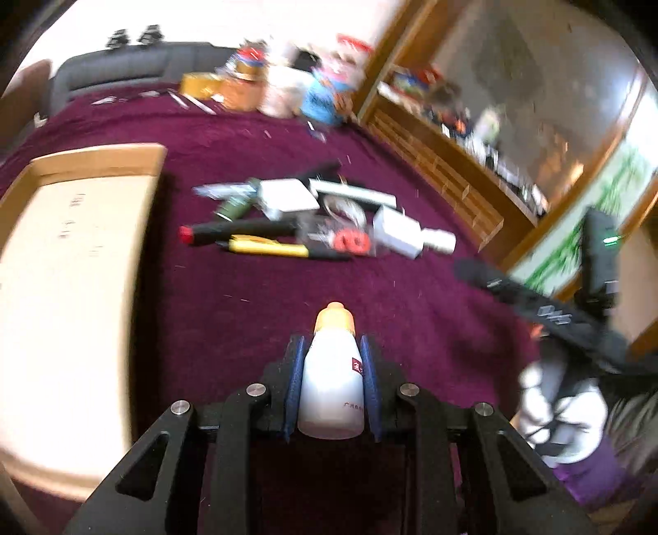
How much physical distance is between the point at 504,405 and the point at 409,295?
0.19m

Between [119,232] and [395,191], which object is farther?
[395,191]

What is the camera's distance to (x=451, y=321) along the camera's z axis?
0.27 meters

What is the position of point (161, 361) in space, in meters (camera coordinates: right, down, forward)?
(-0.108, 0.054, 0.129)

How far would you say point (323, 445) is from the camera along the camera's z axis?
14.0 cm

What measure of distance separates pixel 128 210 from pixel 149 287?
0.09 meters

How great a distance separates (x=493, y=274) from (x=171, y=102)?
608mm

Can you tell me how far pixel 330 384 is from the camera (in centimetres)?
9.0

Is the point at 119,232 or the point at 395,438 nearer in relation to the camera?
the point at 395,438

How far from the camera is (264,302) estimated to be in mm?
191

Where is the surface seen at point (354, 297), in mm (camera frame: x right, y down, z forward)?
(23, 18, 233)

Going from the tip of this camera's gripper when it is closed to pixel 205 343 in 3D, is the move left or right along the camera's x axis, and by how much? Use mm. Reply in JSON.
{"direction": "left", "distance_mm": 83}

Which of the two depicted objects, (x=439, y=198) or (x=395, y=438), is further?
(x=439, y=198)

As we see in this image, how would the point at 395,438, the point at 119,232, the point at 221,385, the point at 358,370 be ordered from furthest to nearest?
the point at 119,232 → the point at 221,385 → the point at 358,370 → the point at 395,438

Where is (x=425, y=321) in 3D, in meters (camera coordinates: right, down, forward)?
(0.102, 0.046, 0.253)

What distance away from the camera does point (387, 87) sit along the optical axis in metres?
1.12

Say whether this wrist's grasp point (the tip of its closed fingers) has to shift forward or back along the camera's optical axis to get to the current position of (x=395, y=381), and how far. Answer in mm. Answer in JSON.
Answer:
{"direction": "back", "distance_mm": 46}

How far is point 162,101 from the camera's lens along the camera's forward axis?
0.34m

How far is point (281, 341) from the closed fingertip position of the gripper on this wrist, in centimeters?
6.0

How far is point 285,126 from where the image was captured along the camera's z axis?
1.412ft

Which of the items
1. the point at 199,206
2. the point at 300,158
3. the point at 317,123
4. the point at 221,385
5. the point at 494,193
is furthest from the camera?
the point at 494,193

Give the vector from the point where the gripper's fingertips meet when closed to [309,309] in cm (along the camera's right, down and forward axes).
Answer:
(-1.7, -0.9, 7.4)

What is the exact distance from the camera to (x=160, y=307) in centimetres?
15.0

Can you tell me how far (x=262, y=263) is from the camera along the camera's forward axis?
0.21 metres

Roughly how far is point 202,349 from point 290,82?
1.700 ft

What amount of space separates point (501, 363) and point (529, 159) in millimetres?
1051

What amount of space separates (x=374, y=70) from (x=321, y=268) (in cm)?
171.8
